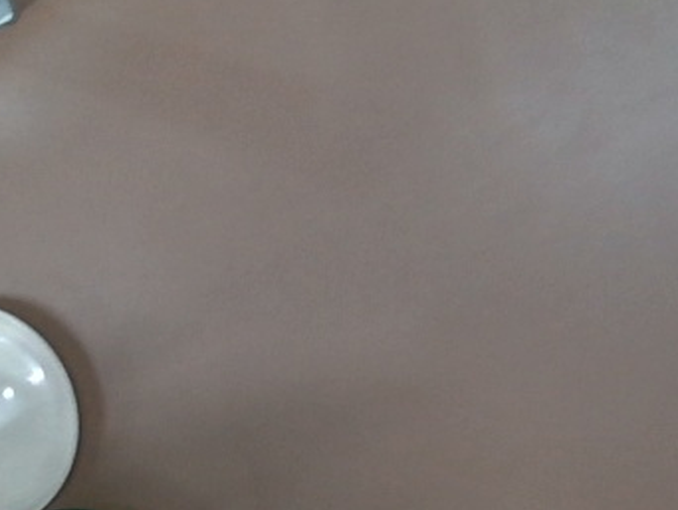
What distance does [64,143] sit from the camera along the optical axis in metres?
0.657

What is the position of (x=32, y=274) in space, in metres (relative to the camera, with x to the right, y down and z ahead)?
(-0.263, 0.018, 0.663)

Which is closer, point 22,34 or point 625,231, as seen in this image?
point 625,231

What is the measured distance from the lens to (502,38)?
1.954ft

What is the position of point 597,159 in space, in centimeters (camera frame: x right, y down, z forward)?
(19.7, -7.2, 58.4)

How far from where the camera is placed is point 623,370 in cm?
58.2

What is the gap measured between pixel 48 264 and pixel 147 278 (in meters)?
0.090

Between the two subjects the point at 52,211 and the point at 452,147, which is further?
the point at 52,211

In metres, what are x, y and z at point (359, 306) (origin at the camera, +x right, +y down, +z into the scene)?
(0.017, 0.042, 0.617)

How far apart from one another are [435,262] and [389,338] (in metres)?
0.070

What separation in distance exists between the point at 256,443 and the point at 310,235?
0.179 meters

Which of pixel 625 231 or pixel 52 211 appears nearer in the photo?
pixel 625 231

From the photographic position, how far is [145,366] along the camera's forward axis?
64.7cm

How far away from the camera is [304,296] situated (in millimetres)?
624

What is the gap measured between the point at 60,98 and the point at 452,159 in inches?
13.06

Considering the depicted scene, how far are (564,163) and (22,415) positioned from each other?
493mm

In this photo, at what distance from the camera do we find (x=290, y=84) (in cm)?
62.4

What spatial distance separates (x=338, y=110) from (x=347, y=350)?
7.54 inches

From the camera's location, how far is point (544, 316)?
593 mm

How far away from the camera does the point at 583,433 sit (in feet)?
1.930

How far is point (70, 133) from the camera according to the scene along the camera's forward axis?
656mm
